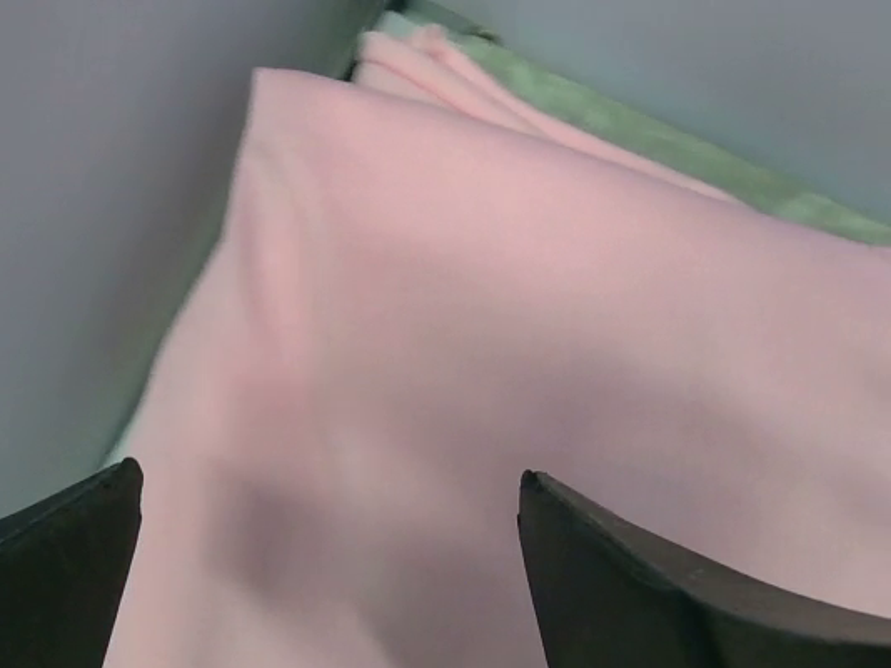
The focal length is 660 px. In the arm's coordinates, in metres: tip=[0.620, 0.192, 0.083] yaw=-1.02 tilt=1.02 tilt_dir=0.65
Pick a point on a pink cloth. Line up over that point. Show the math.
Pink cloth: at (444, 301)
Where the gripper would land: (365, 486)
Error right in the picture ≈ 0.025 m
Error up in the picture ≈ 0.058 m
Picture right, in the arm's axes = (cos(yaw), sin(yaw)) = (cos(-1.02), sin(-1.02)) = (0.523, -0.852)
Picture up, in the arm's axes = (-sin(yaw), cos(yaw)) = (0.852, 0.523)
Move = error right × picture right + error up × picture up = 0.025 × (0.523, -0.852) + 0.058 × (0.852, 0.523) = (0.062, 0.009) m
Target = tip + move = (0.620, 0.192) + (0.062, 0.009) = (0.682, 0.201) m
Length of the move = √(0.062² + 0.009²) = 0.063 m
Lined up already (within 0.02 m)? 0.063 ≥ 0.02, so no
